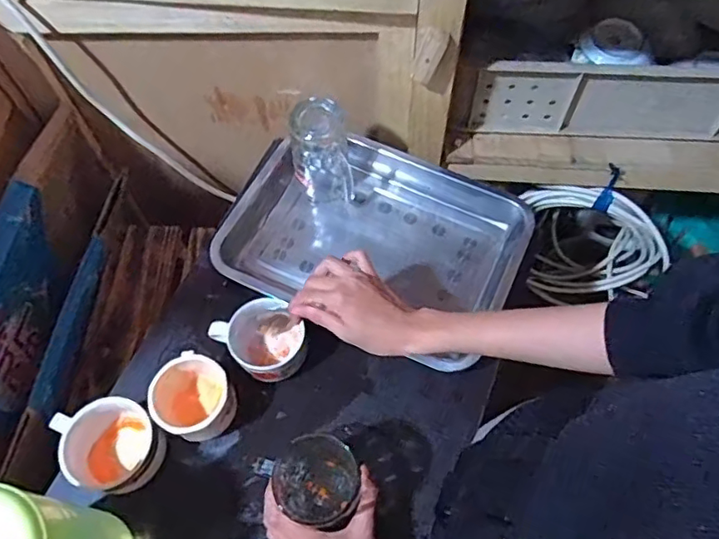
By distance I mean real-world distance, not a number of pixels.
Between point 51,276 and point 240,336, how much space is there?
0.361 metres

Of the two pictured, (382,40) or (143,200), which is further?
(143,200)

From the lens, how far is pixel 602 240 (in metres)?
1.351

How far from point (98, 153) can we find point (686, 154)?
0.900m

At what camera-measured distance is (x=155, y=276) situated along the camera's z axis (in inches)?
33.36

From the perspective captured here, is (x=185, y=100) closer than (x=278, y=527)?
No

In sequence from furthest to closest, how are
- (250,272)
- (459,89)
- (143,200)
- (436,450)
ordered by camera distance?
(143,200), (459,89), (250,272), (436,450)

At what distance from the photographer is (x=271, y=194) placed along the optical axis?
778mm

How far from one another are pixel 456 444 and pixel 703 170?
592mm

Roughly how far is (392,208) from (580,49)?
15.31 inches

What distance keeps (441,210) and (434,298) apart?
0.132 meters

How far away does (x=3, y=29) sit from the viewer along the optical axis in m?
0.702

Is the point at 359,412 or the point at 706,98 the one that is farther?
the point at 706,98

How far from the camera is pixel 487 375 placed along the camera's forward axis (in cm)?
64.3

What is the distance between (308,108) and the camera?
0.684 metres

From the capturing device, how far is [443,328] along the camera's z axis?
0.521 m

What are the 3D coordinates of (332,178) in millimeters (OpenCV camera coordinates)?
(-35, -123, 761)

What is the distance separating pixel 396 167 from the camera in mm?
773

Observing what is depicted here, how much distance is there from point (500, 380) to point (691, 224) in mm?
986

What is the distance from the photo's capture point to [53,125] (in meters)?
0.816

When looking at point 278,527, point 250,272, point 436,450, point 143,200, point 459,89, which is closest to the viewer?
point 278,527

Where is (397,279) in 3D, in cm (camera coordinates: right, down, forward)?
(4.8, 1.1, 70.3)

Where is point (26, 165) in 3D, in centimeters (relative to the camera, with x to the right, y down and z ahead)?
(-44.3, -13.9, 77.4)
